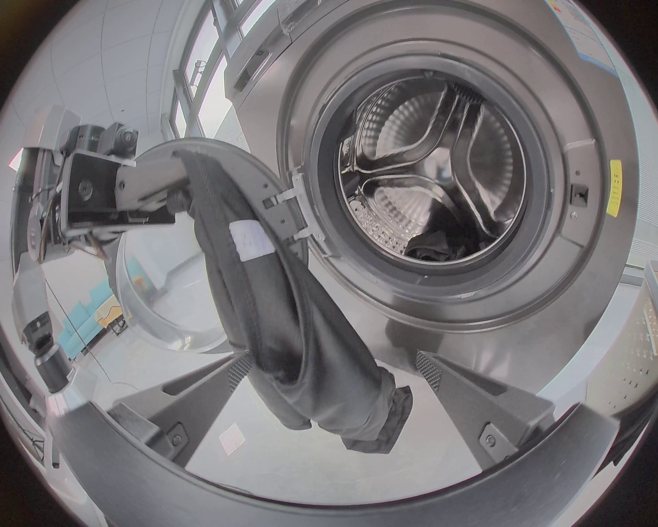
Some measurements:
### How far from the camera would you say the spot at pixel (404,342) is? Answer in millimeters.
351 mm

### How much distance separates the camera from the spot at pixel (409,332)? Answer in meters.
0.326 m

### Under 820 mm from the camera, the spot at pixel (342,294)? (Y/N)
Y

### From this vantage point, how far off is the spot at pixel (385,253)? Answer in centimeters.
34.6 cm

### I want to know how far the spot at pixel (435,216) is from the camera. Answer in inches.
17.7 in

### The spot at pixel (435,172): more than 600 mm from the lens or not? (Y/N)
N

